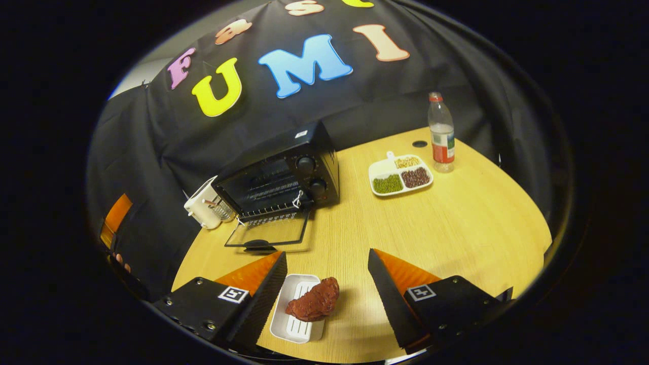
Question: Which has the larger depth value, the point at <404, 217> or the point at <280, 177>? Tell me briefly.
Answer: I'd go with the point at <280, 177>.

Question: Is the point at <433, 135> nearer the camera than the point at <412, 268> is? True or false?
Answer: false

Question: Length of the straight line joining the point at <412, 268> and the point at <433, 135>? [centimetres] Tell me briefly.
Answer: Just about 33 centimetres.

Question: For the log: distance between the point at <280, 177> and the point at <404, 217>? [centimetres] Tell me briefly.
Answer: Close to 42 centimetres.

